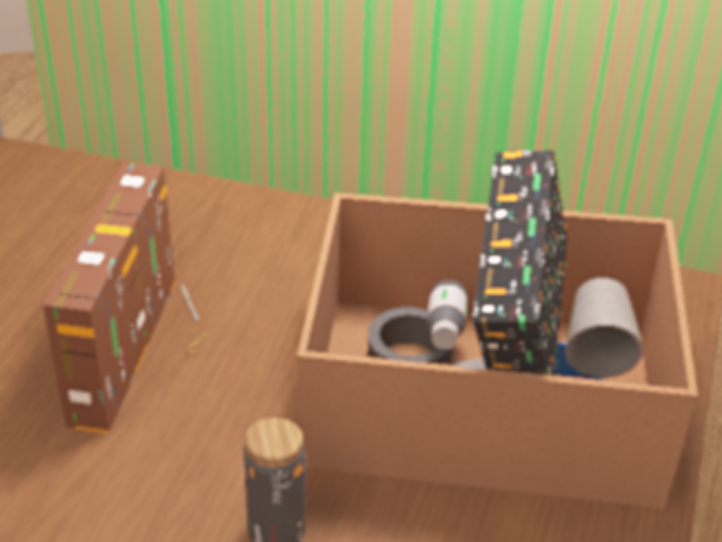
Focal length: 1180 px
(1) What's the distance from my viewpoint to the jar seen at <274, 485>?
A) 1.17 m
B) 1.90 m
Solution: A
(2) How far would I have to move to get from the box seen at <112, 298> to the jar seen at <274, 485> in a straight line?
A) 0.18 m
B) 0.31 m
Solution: B
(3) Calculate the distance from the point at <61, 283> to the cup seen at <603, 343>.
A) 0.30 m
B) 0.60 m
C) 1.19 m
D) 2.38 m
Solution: B
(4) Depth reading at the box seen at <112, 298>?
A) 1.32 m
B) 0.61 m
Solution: A
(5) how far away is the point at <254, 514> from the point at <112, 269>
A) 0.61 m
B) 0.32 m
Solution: B
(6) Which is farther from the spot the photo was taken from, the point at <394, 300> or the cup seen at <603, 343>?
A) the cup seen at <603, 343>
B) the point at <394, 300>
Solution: B
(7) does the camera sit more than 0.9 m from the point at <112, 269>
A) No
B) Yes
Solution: B
